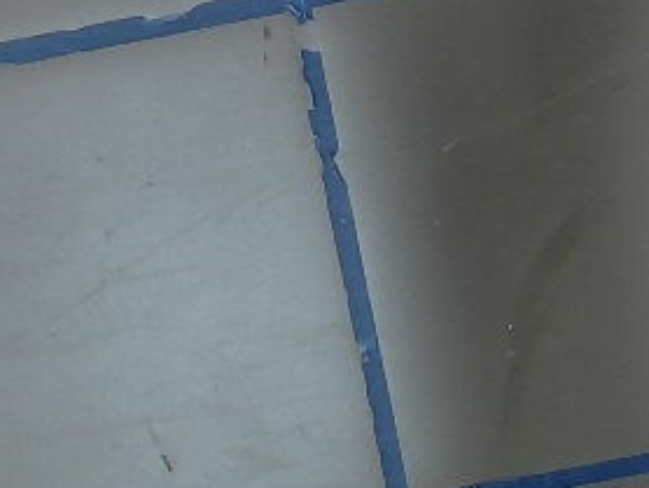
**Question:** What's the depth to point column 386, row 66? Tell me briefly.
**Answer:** Depth: 0.463 metres.

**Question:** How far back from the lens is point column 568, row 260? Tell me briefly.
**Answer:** About 0.480 metres from the camera.

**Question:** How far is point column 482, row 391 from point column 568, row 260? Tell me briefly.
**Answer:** It's about 0.073 metres.

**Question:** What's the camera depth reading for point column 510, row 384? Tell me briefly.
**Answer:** Its depth is about 0.496 metres.

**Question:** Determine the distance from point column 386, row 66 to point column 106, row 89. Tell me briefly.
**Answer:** About 0.120 metres apart.

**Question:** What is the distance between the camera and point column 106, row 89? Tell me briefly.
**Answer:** Looks like 0.471 metres.

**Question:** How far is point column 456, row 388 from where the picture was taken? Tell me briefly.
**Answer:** 0.498 metres.

